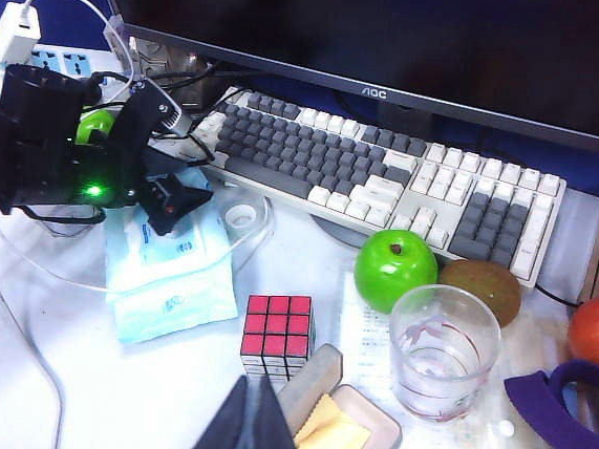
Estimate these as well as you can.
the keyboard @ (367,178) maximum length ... 430 millimeters
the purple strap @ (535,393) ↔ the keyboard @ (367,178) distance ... 269 millimeters
